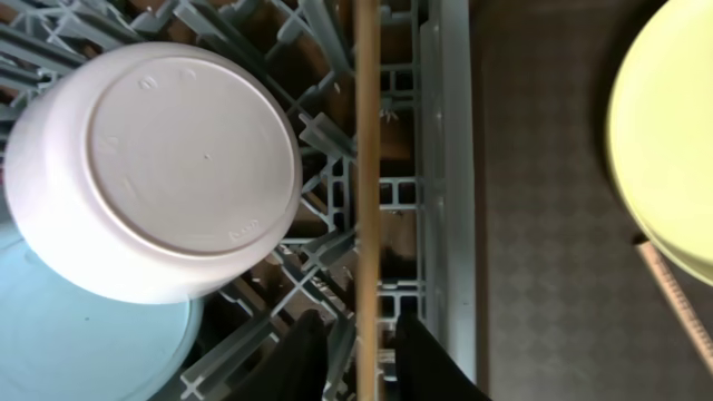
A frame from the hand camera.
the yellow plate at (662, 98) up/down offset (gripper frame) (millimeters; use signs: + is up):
36
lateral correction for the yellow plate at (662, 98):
right
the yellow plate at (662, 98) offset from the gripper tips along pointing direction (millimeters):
134
